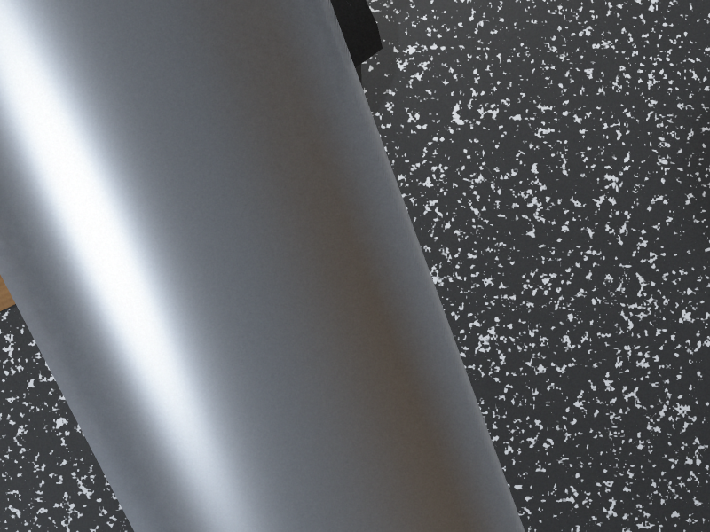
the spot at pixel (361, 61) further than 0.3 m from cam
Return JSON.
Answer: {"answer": true}
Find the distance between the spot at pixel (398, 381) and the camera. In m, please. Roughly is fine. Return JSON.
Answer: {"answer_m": 0.19}
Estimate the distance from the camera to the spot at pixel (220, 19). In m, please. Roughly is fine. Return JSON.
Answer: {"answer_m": 0.17}
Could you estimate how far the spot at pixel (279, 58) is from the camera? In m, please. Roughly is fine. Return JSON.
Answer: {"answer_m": 0.17}
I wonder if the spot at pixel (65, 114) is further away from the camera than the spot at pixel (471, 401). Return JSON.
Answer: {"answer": false}
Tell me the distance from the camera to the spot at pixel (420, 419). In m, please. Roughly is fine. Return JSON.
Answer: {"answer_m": 0.20}
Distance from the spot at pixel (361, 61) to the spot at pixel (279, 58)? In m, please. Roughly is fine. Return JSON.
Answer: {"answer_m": 0.30}
